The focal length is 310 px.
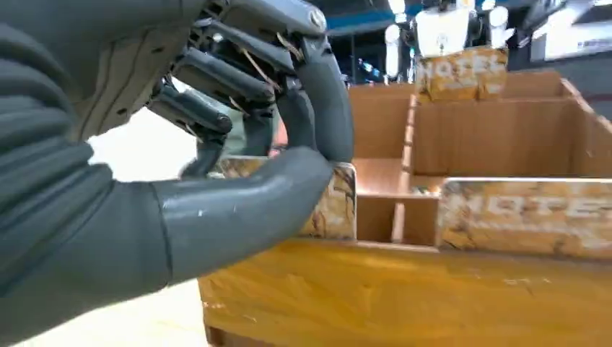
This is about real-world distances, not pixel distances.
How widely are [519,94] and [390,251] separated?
7.08 inches

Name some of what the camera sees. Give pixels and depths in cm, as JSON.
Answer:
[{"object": "card", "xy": [329, 209], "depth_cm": 12.3}]

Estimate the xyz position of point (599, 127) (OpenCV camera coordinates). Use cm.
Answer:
(15.0, -2.5, 15.9)

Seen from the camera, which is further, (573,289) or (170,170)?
(170,170)

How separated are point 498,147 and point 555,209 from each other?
13.4 cm

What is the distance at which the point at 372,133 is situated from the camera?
26.2 cm

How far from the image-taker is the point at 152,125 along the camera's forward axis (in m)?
0.581

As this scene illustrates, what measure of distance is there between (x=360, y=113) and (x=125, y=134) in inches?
17.56

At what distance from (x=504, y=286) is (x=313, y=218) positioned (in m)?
0.072

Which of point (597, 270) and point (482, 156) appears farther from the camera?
point (482, 156)

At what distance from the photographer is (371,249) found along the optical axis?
123 mm

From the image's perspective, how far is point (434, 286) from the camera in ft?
0.381

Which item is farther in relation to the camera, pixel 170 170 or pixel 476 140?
pixel 170 170

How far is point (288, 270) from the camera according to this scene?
138 millimetres

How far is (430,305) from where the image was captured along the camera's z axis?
118 millimetres

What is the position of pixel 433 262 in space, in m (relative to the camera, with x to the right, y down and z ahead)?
(0.047, 0.032, 0.115)

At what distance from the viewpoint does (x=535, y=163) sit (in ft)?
0.670

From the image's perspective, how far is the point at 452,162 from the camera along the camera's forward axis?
0.222 meters
